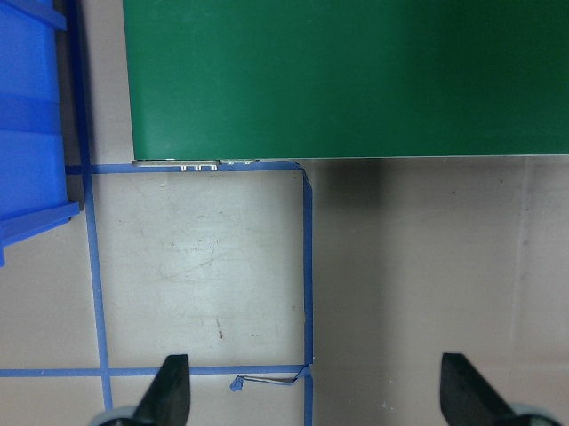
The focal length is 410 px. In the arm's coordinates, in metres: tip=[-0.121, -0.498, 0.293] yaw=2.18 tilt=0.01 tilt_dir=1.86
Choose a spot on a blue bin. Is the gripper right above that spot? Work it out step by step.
Blue bin: at (34, 206)
Going straight down, the gripper lands at: (296, 234)
Offset right in the picture ~ -0.248 m
Offset up in the picture ~ 0.045 m
Picture right, in the arm's axes = (cos(yaw), sin(yaw)) = (cos(2.18), sin(2.18)) = (-0.572, 0.820)
Picture up, in the arm's axes = (-sin(yaw), cos(yaw)) = (-0.820, -0.572)
Move = offset right * picture right + offset up * picture up = -0.248 * (-0.572, 0.820) + 0.045 * (-0.820, -0.572) = (0.105, -0.229) m
New position = tip + move = (-0.121, -0.498) + (0.105, -0.229) = (-0.016, -0.727) m
Length of the move = sqrt(0.105**2 + (-0.229)**2) = 0.252 m
Lined up (within 0.02 m)? 0.252 >= 0.02, so no
